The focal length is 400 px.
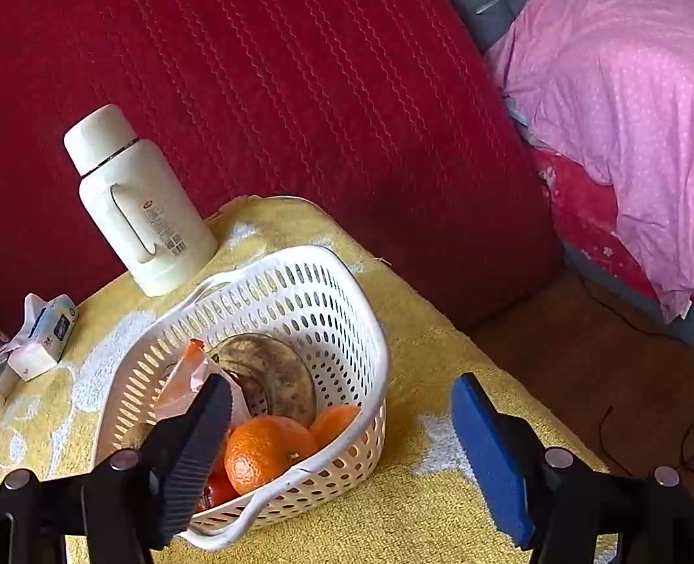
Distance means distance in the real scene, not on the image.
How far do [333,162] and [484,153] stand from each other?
0.433m

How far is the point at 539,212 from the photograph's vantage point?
1117 mm

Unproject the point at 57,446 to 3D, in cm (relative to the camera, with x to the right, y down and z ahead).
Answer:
(-29.0, 16.7, 29.7)

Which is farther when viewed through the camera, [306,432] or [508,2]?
[508,2]

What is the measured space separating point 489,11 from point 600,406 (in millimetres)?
1300

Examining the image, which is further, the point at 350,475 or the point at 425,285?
the point at 425,285

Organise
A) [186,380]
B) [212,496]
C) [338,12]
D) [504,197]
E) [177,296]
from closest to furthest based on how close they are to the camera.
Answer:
[212,496] < [186,380] < [177,296] < [338,12] < [504,197]

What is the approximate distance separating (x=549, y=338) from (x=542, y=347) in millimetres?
37

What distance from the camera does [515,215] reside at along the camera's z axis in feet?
3.617

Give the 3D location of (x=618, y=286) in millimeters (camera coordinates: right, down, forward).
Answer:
(756, 14, 918)

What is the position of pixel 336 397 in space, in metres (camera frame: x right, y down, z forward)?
(-0.006, 0.070, 0.232)

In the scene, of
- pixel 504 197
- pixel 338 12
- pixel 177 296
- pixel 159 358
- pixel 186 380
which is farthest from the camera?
pixel 504 197

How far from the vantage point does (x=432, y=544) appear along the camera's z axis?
5.62 inches

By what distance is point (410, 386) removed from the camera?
0.224m

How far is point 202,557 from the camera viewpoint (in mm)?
169

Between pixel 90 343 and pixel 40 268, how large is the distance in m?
0.720

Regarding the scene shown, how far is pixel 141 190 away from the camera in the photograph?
1.347 feet

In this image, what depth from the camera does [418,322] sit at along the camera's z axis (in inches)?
10.47

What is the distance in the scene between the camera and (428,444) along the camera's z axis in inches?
7.46

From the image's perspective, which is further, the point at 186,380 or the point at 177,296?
the point at 177,296

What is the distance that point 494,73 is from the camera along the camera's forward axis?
3.646ft

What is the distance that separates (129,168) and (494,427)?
17.89 inches
